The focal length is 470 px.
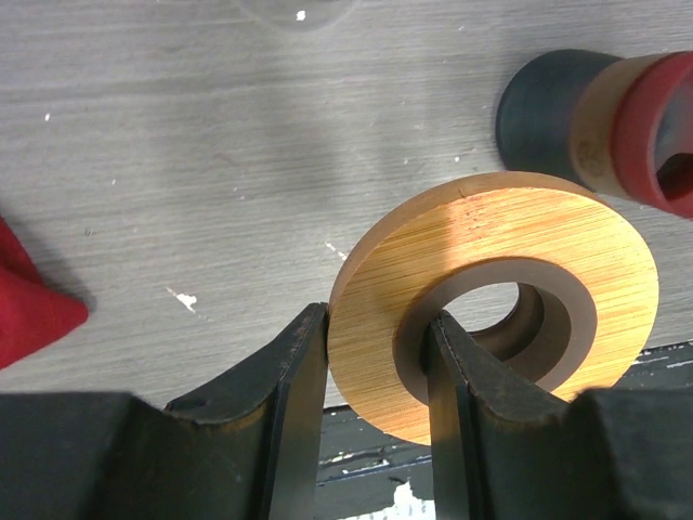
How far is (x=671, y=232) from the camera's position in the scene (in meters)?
0.344

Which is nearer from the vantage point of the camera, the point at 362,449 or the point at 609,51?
the point at 609,51

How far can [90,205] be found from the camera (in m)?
0.283

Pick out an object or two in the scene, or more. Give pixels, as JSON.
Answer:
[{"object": "wooden ring", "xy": [527, 249]}]

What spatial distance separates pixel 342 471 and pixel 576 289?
295mm

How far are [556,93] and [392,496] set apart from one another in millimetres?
323

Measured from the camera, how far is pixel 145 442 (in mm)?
43

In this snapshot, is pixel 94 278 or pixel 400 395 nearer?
pixel 400 395

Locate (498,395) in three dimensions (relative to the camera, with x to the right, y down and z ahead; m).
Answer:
(0.025, 0.023, 0.076)

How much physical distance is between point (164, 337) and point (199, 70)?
168 millimetres

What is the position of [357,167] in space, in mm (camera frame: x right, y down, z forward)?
(8, -58, 297)

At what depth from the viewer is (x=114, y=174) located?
0.279 meters

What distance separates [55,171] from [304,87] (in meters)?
0.149

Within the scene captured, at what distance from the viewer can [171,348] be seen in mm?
317

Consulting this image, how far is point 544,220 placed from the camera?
115mm

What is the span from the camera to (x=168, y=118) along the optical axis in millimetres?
274

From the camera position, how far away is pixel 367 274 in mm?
121

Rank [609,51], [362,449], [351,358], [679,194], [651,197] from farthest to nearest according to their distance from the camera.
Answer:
1. [362,449]
2. [609,51]
3. [679,194]
4. [651,197]
5. [351,358]
